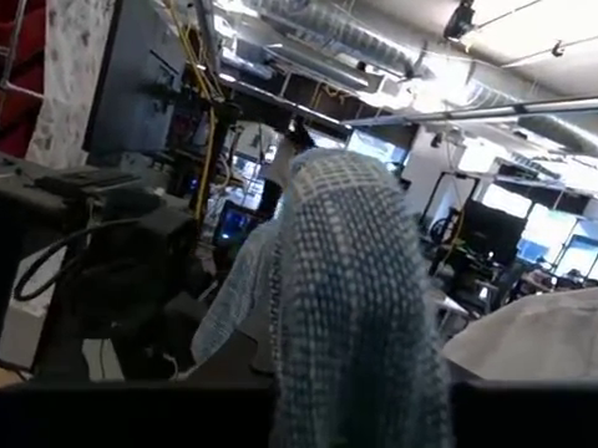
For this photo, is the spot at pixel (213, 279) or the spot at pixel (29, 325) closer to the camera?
spot at pixel (213, 279)
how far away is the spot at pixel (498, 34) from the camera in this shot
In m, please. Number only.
3.48
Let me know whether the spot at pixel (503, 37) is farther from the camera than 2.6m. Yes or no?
yes
